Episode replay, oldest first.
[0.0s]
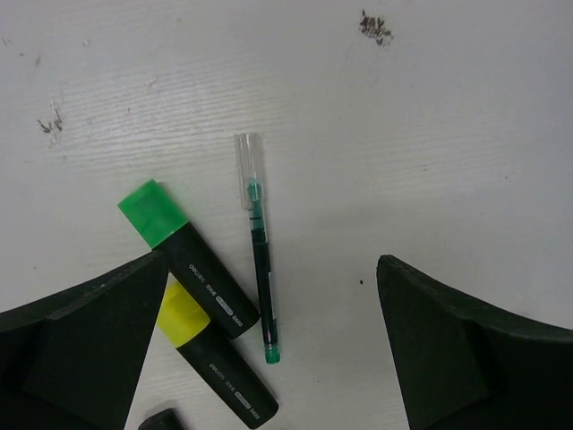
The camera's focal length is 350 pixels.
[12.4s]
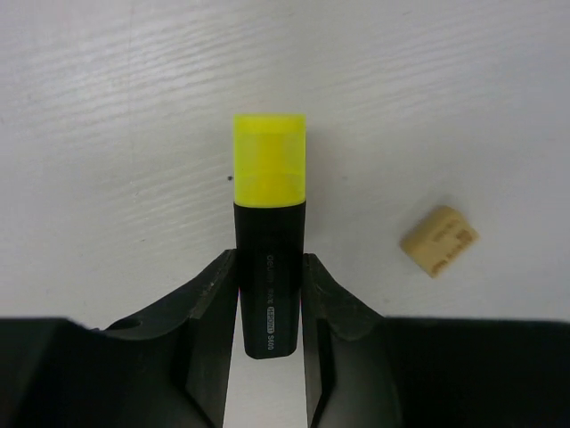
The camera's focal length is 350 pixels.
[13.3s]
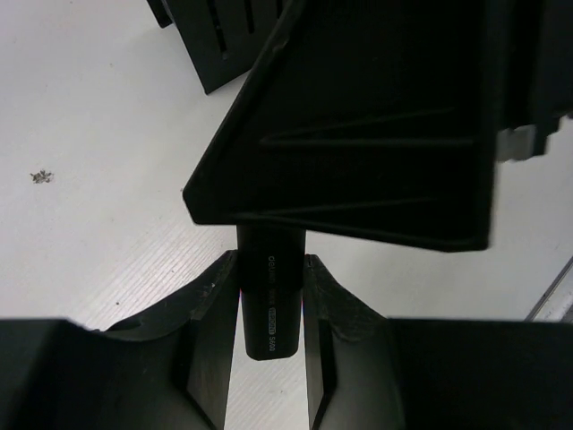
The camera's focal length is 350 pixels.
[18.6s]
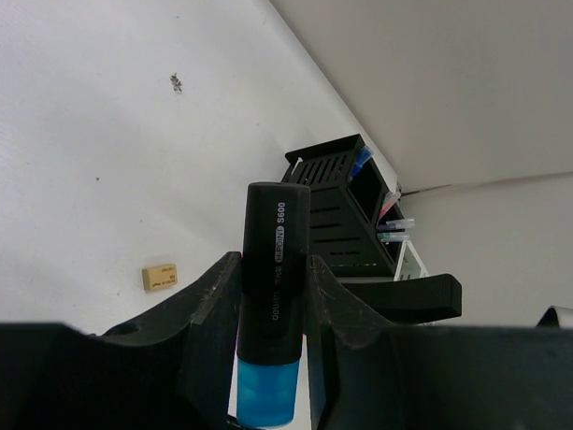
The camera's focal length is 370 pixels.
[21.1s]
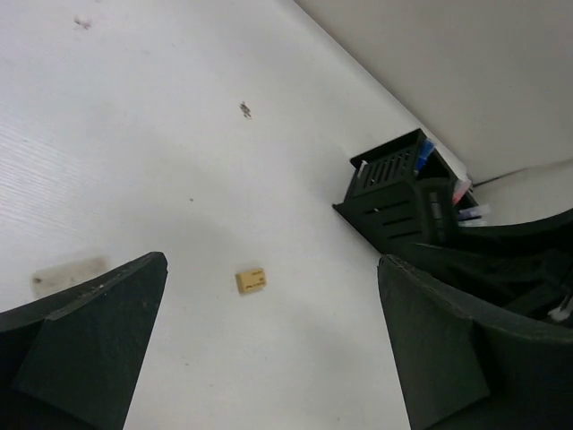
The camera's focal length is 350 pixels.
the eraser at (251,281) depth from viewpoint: 396 millimetres.
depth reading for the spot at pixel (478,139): 792 millimetres.
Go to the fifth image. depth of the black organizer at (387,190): 455 millimetres.
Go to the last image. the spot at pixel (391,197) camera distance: 463 millimetres.
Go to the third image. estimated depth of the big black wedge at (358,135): 79 millimetres.
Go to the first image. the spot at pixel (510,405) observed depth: 65 millimetres.
